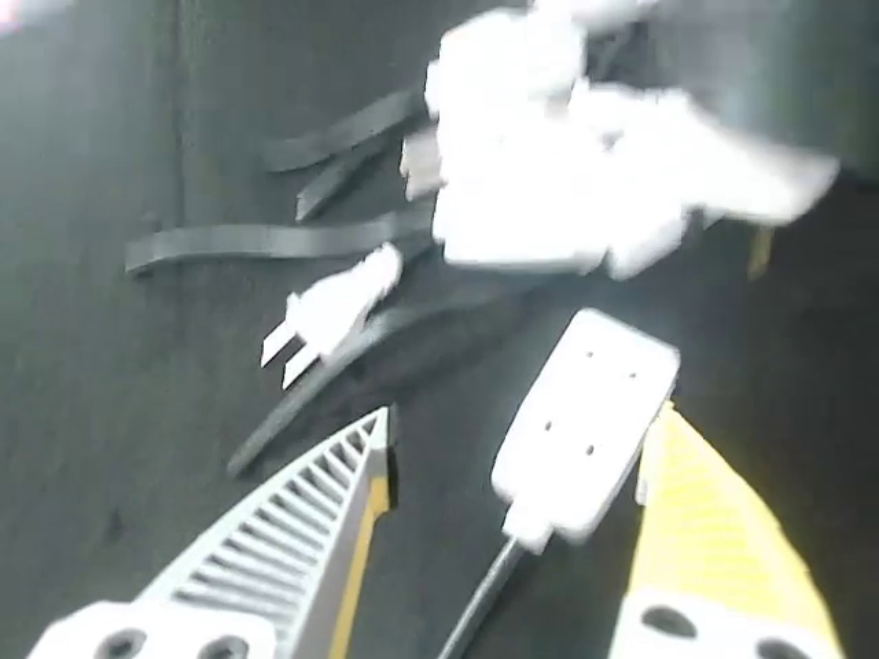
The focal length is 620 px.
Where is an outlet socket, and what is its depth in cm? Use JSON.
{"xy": [588, 419], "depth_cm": 16.2}
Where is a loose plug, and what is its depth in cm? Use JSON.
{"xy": [330, 305], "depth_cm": 20.6}
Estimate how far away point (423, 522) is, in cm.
17.5
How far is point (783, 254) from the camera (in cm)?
19.1
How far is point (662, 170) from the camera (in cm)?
19.4
